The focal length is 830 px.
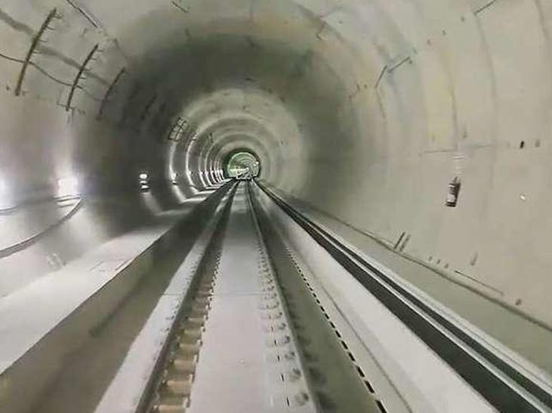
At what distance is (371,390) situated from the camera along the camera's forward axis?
5729 mm

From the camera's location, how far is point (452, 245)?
768cm

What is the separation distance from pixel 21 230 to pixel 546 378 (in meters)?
6.17

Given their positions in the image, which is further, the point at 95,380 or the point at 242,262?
the point at 242,262

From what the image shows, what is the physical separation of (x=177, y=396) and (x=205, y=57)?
10.7 metres

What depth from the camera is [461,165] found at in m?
7.55

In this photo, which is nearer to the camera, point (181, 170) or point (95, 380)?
point (95, 380)

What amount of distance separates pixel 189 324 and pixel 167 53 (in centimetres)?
681

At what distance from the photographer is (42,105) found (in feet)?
30.8

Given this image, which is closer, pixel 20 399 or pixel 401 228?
pixel 20 399

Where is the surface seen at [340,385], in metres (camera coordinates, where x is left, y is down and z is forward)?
(-0.46, 1.29, 5.96)

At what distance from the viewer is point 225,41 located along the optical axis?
1413 cm

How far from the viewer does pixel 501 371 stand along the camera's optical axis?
450cm

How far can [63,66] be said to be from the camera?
957cm

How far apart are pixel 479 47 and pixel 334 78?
683 cm

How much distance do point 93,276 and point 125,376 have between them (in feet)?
10.1

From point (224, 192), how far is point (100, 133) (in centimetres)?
2807

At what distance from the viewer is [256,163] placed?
217ft

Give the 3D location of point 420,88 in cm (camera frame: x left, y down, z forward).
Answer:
(-150, -122, 859)

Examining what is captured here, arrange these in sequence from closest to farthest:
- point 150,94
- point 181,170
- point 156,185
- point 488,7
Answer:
1. point 488,7
2. point 150,94
3. point 156,185
4. point 181,170

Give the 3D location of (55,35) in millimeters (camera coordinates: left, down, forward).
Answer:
(2307, -1789, 8605)

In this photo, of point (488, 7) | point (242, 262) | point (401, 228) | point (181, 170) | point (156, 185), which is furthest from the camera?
point (181, 170)

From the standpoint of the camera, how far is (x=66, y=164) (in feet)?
36.8
